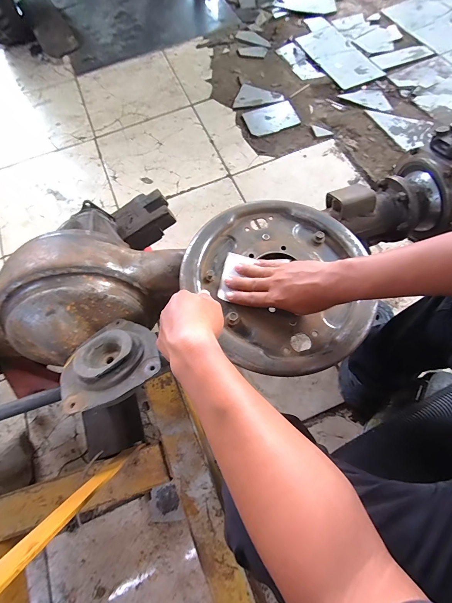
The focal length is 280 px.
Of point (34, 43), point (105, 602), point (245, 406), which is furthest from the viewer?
point (34, 43)

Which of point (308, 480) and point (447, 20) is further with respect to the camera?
point (447, 20)

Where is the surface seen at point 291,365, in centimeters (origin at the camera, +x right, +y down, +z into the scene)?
(9.0, 8.7, 38.9)

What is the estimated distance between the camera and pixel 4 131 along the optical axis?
111.8cm

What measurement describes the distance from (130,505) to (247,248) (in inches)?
25.11

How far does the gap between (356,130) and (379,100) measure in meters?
0.169

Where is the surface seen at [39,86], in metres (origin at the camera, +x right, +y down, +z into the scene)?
(-0.780, -0.901, 1.189)

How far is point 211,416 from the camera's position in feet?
0.786

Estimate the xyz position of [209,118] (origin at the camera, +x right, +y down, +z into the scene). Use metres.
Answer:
(-0.062, -0.696, 1.078)

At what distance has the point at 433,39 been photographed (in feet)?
3.709

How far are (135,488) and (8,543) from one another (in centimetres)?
24.9

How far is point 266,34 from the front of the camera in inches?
48.14

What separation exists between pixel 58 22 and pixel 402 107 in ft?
4.743

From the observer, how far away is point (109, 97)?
115.0cm

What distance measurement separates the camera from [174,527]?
2.087ft

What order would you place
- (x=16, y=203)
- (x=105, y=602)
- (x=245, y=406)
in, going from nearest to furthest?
(x=245, y=406), (x=105, y=602), (x=16, y=203)

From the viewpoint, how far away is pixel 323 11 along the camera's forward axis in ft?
4.125

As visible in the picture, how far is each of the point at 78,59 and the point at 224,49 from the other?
63.5cm

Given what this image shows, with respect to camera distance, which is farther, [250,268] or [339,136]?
[339,136]

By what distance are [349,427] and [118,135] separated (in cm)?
123.4

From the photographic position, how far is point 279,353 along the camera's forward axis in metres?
0.407

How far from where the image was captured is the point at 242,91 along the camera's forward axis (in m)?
1.114

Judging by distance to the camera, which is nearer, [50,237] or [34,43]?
[50,237]
